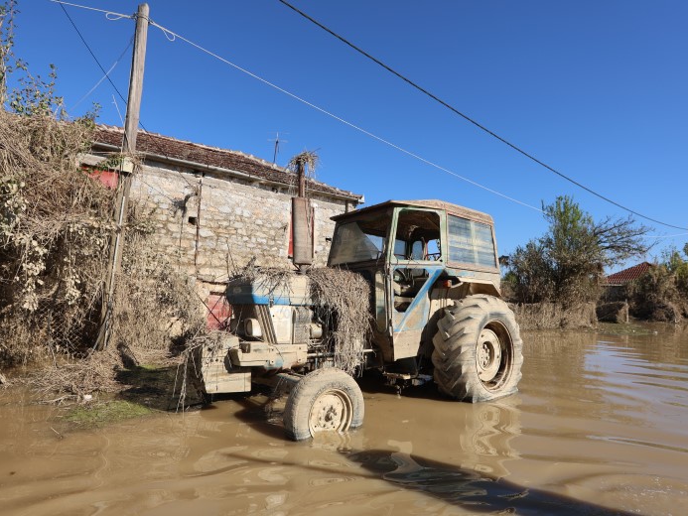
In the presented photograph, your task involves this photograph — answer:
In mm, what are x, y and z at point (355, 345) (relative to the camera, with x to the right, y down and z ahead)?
(126, 913, 4721)

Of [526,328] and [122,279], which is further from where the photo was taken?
[526,328]

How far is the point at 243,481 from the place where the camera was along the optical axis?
297cm

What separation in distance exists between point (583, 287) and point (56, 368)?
19884 mm

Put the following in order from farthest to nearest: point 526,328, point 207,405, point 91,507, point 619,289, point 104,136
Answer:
1. point 619,289
2. point 526,328
3. point 104,136
4. point 207,405
5. point 91,507

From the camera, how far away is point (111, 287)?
20.3 feet

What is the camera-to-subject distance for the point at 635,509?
2704 mm

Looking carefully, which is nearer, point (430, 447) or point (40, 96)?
point (430, 447)

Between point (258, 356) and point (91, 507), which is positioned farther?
point (258, 356)

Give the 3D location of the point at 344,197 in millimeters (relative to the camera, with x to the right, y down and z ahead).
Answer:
(7, -1837, 13886)

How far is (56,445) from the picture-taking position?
11.7 ft

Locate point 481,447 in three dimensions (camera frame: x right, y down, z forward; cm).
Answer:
(116, 158, 378)

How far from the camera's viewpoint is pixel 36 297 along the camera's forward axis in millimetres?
5148

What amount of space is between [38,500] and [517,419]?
4082mm

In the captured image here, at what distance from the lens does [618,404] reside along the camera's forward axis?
5.26 meters

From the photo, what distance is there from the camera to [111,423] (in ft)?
13.7

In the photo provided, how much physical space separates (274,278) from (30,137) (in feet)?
10.7

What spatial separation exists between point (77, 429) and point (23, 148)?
3043 millimetres

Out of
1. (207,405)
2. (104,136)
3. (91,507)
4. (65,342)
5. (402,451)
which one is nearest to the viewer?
(91,507)

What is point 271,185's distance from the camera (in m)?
12.6

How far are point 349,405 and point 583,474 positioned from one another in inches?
74.5

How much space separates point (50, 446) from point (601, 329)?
18093mm

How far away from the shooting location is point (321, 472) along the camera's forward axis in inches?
124
